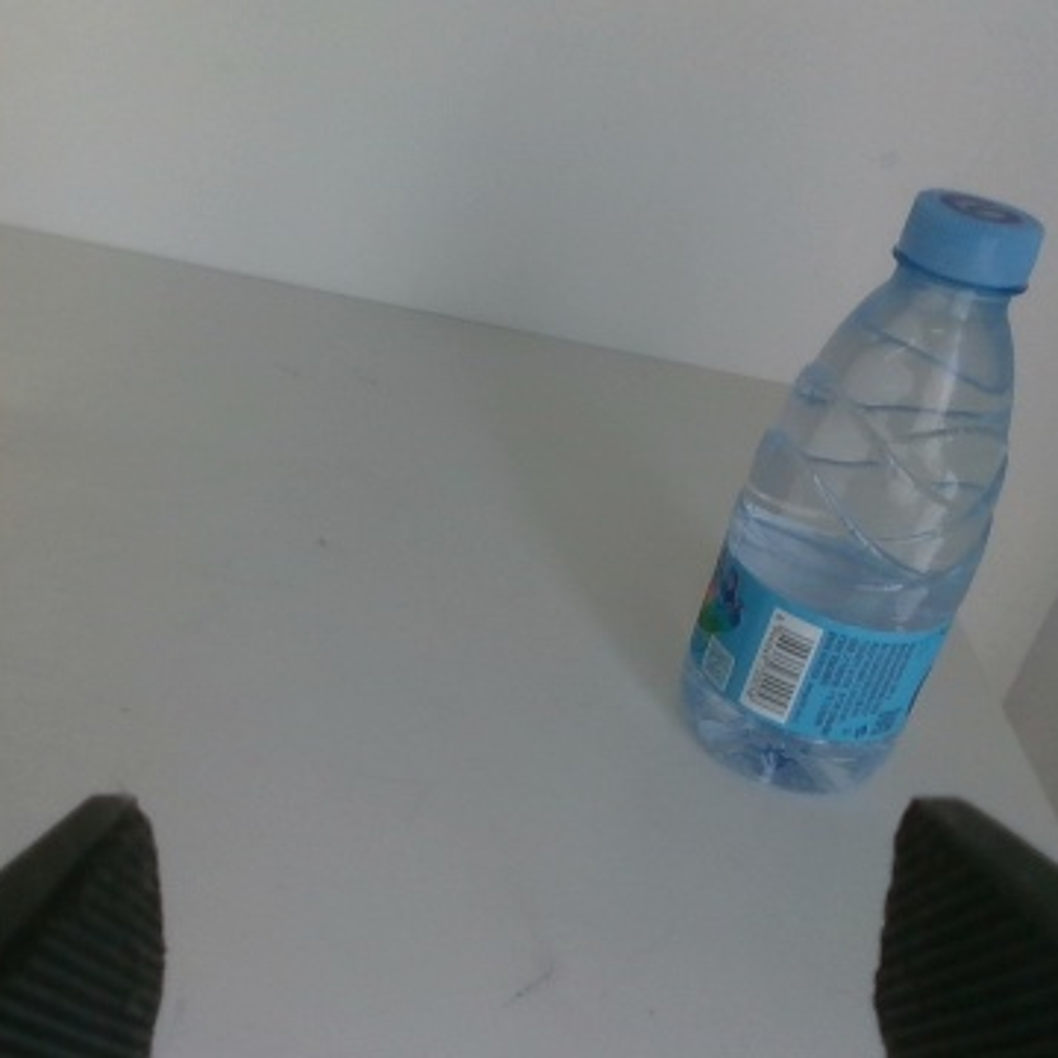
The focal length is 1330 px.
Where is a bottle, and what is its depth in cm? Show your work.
Pixel: (883, 456)
Opposite edges: (761, 781), (988, 201)
Size in pixels = √((988 - 761)² + (781 - 201)²) = 623 px
Physical size ≈ 17.2 cm
Distance = focal length × physical size / size in pixels = 1330 × 17.2 / 623 = 36.7 cm
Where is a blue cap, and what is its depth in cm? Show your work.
Pixel: (974, 236)
Opposite edges: (908, 219), (1034, 261)
Size in pixels = √((1034 - 908)² + (261 - 219)²) = 133 px
Physical size ≈ 3.1 cm
Distance = focal length × physical size / size in pixels = 1330 × 3.1 / 133 = 31.0 cm
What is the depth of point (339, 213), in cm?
61.6
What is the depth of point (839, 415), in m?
0.35
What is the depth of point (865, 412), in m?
0.34
